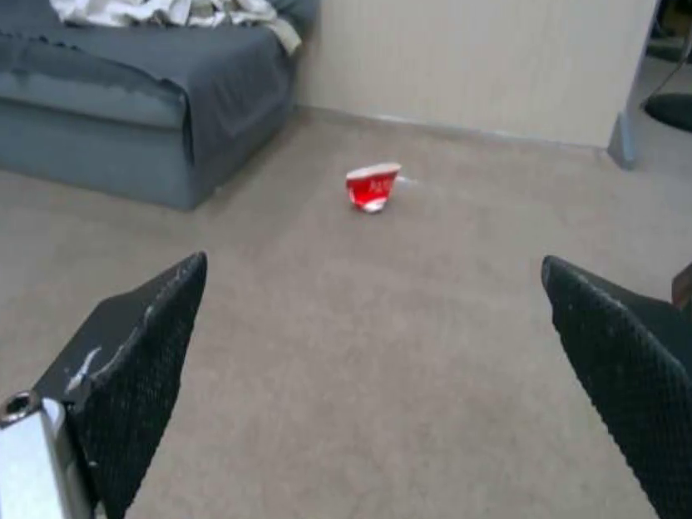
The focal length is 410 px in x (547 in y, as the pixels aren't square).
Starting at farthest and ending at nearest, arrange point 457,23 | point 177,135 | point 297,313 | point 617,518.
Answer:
point 457,23
point 177,135
point 297,313
point 617,518

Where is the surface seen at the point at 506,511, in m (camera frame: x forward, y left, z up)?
(0.535, -0.209, -0.247)

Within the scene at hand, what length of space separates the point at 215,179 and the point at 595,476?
0.95 meters

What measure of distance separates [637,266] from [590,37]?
0.70 metres

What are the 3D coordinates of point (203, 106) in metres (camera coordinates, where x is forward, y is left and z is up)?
(0.937, 0.332, 0.267)

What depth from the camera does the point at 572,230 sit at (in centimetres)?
109.2

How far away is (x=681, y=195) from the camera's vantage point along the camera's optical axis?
128.5cm

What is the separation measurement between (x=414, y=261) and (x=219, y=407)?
0.51 m

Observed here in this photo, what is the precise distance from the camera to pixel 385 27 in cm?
148.8

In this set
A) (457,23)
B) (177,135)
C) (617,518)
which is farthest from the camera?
(457,23)

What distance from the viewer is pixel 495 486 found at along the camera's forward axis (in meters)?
0.56

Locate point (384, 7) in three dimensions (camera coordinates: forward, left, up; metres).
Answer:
(1.466, -0.136, 0.670)

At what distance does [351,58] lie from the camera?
5.073 ft

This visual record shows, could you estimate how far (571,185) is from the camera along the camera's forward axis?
128.3 centimetres

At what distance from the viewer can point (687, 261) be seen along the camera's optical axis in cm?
102.2

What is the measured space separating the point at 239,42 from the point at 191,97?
11.18 inches

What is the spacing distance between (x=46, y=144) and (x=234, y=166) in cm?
49.5

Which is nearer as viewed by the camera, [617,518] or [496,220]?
[617,518]

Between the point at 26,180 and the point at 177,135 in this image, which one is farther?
the point at 26,180

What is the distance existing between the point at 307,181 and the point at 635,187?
102.7cm

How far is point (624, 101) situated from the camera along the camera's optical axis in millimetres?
1436

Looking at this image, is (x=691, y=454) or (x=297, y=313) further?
(x=297, y=313)

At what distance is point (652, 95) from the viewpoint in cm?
203.5
